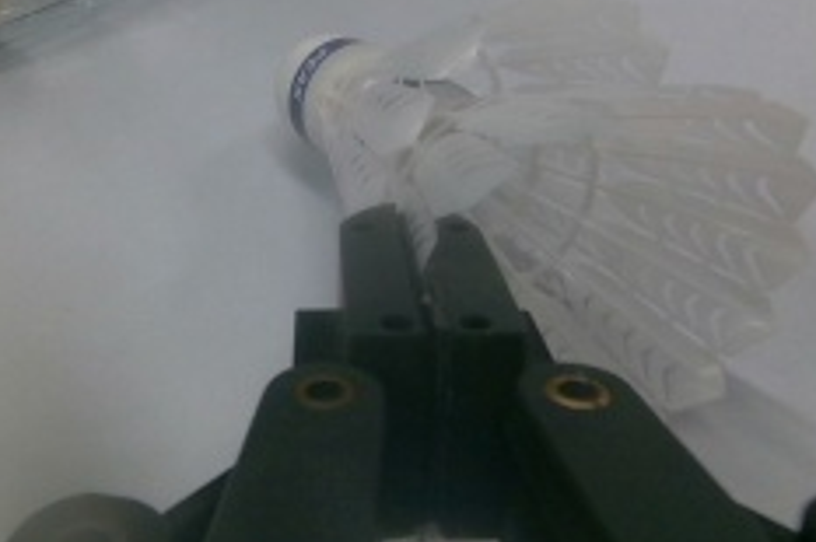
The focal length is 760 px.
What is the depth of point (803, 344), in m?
0.128
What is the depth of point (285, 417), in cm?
6.7
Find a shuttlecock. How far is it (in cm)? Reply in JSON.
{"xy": [632, 183], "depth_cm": 12.4}
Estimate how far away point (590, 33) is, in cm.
13.3
